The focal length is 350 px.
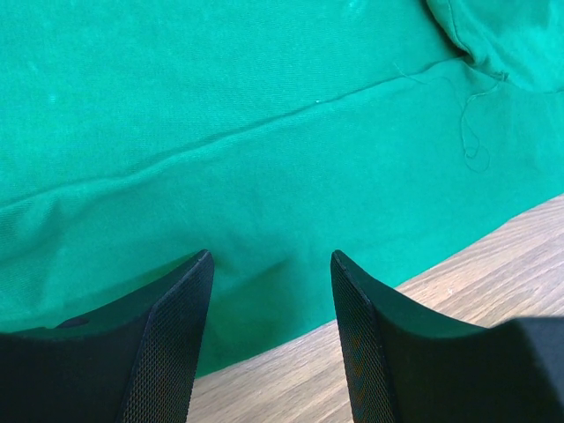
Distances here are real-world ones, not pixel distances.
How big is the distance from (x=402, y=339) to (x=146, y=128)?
0.415 ft

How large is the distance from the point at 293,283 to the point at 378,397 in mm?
97

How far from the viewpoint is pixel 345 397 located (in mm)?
186

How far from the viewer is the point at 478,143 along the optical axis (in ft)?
0.750

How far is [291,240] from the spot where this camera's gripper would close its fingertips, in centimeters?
2.4

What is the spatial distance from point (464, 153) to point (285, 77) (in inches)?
5.20

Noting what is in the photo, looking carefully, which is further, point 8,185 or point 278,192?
point 278,192

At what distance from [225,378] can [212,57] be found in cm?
14.5

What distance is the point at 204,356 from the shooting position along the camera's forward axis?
0.152 metres

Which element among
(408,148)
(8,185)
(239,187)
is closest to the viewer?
(8,185)

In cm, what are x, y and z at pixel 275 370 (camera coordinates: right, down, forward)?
(-0.4, 7.6, 16.8)

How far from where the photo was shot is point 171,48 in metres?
0.146

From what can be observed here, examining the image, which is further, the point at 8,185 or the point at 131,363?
the point at 8,185

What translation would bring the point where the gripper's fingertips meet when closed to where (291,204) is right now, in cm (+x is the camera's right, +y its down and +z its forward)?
(1.0, -2.4, 2.1)

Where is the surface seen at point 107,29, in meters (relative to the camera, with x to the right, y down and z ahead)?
(-0.070, -0.074, 0.135)

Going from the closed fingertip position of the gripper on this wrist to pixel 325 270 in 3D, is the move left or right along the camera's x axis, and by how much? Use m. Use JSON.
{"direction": "right", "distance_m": 0.028}

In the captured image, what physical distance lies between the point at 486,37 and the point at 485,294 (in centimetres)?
17.3

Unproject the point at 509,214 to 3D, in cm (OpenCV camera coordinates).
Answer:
(16.1, -0.1, 24.4)

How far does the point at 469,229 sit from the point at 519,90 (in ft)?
0.370

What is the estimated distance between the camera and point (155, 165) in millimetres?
143

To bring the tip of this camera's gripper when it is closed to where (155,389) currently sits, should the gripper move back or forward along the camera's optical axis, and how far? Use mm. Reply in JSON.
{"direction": "back", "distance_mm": 63}

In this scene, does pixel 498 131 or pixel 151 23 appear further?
pixel 498 131

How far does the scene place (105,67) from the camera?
13.5 centimetres

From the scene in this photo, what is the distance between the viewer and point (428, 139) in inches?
8.25

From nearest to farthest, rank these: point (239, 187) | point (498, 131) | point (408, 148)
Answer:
point (239, 187)
point (408, 148)
point (498, 131)

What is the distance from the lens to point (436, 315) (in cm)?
8.1

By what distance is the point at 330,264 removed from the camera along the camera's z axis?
0.543 ft
